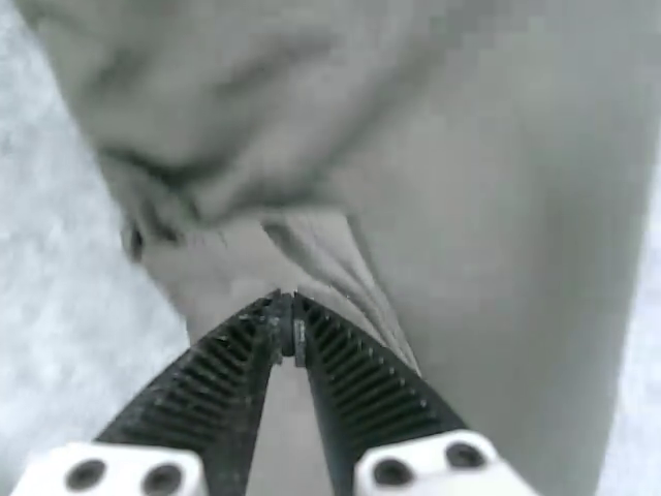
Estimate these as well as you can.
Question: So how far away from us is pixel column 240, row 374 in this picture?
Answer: 9.8 cm or so.

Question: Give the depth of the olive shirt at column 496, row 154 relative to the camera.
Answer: Its depth is about 13.5 cm.

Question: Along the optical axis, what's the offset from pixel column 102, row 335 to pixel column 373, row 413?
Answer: Estimated -8.2 cm.

